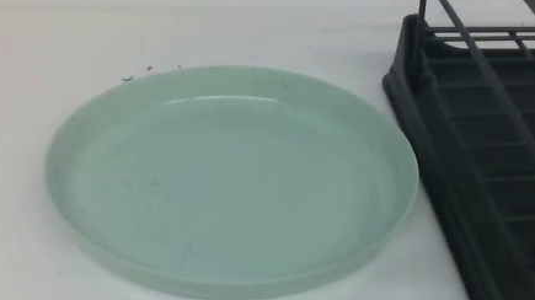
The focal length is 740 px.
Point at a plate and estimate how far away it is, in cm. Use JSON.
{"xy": [217, 182], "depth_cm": 40.9}
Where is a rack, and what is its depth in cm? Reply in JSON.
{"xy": [518, 183], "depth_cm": 41.0}
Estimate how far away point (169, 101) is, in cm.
47.1
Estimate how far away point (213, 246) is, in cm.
36.9
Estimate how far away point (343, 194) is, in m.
0.403
